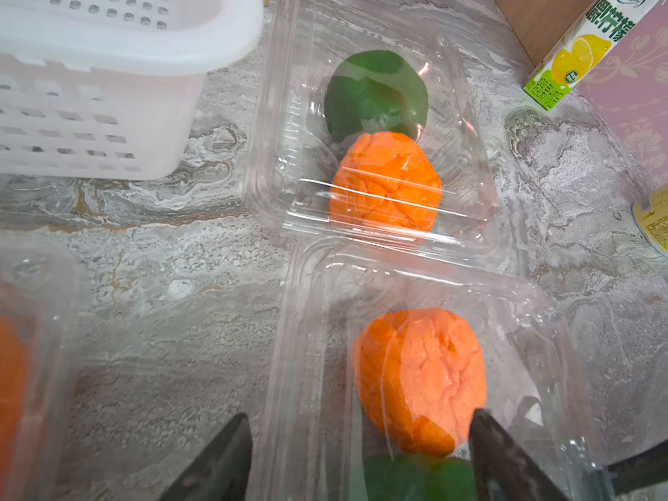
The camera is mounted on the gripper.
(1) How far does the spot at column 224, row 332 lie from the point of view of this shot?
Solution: 6.5 inches
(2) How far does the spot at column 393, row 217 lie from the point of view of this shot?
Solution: 7.3 inches
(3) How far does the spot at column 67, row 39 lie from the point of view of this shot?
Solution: 3.3 inches
